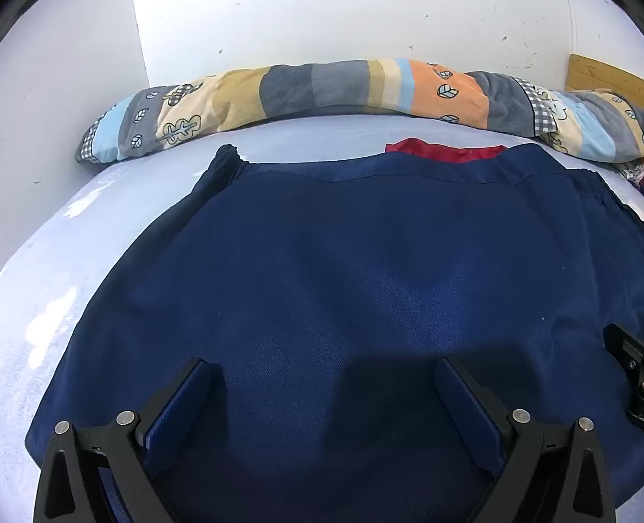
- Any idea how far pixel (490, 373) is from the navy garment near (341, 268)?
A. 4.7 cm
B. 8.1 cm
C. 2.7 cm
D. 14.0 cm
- B
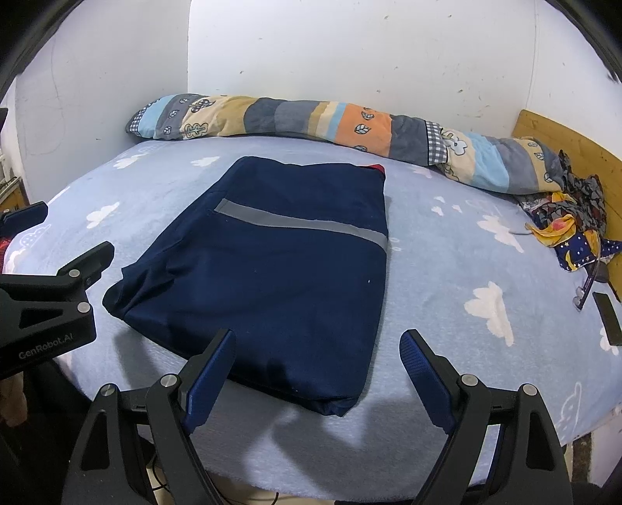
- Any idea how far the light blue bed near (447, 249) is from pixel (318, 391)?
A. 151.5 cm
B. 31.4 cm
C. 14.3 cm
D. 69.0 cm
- B
